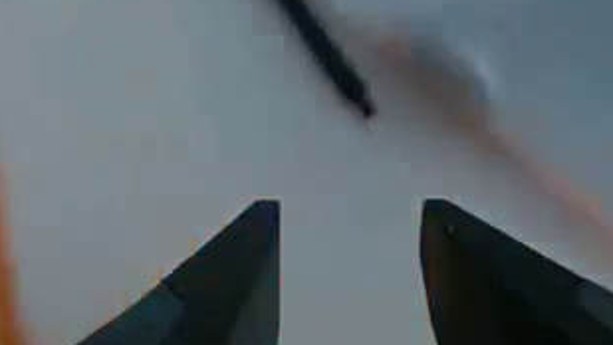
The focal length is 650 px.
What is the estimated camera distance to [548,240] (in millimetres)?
250

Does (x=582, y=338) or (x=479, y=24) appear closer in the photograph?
(x=582, y=338)

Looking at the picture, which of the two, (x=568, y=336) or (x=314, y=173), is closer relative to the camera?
(x=568, y=336)

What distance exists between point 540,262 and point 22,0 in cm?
21.8

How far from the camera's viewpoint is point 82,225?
20.7 centimetres

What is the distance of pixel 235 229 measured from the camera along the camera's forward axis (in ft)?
0.307

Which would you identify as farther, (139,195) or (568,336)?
(139,195)

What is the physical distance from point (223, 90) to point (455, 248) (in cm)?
16.7

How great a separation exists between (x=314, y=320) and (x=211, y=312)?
153 mm

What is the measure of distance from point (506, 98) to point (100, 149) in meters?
0.157

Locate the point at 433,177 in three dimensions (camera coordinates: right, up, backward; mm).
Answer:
(49, -1, -251)

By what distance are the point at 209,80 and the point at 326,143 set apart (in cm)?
5.1

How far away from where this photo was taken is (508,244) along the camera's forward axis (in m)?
0.088

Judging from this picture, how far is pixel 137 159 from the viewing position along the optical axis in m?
0.222

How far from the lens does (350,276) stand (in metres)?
0.227

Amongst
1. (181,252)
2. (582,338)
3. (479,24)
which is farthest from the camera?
(479,24)

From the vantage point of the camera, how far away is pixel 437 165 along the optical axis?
0.832 feet

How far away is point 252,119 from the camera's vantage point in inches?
9.47

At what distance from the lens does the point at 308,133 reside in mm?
245

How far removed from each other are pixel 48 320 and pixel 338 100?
13.0cm

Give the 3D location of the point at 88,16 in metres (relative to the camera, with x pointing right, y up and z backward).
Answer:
(-0.083, 0.059, -0.239)

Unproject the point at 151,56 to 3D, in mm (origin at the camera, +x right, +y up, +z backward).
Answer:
(-59, 44, -240)

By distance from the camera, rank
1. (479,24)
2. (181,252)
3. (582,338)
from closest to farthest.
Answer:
(582,338), (181,252), (479,24)
